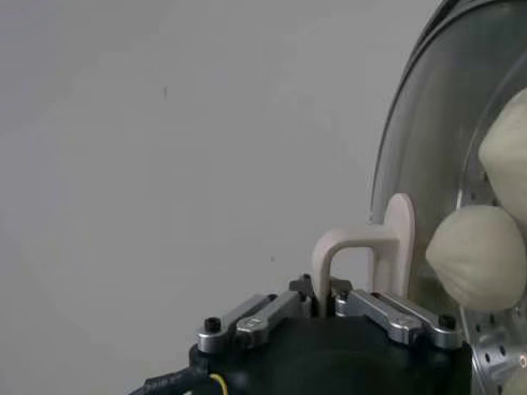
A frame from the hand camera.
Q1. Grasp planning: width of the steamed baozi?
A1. About 2.6 in

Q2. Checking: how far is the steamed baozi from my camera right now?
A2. About 9.1 in

